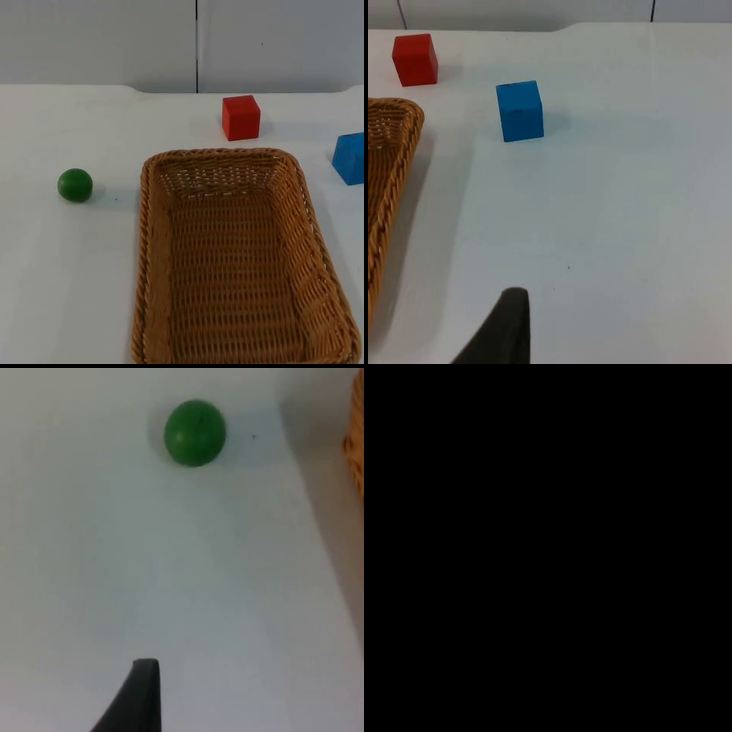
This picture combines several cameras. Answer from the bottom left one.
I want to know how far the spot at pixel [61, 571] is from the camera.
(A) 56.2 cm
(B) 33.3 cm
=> B
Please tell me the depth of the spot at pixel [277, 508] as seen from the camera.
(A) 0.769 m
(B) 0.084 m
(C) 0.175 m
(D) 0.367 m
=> D
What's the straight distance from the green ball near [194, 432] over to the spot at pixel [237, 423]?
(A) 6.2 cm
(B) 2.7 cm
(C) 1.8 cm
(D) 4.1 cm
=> A
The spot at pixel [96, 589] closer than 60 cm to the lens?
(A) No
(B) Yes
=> B
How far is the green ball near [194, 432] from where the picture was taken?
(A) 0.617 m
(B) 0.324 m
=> B
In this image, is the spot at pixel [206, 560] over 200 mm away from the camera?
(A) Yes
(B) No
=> A
